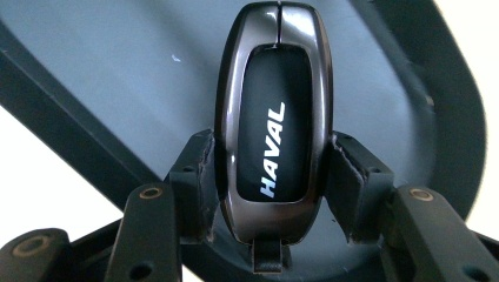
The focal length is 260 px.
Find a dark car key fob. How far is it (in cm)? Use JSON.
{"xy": [272, 122], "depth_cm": 7.9}
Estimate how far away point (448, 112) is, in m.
0.142
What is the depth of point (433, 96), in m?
0.143
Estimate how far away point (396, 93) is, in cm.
14.6
